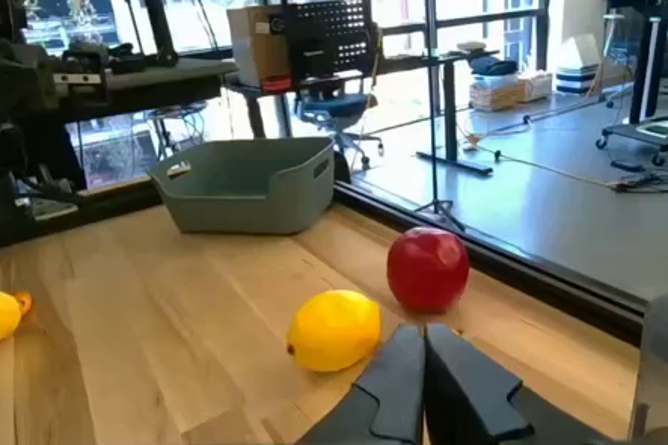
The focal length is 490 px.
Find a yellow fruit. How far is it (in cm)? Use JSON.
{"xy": [335, 326], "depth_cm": 31.7}
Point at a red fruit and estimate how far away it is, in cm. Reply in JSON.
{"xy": [428, 267], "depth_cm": 36.8}
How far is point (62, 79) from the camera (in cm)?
49.7
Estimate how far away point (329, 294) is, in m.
0.336
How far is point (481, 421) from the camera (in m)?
0.064
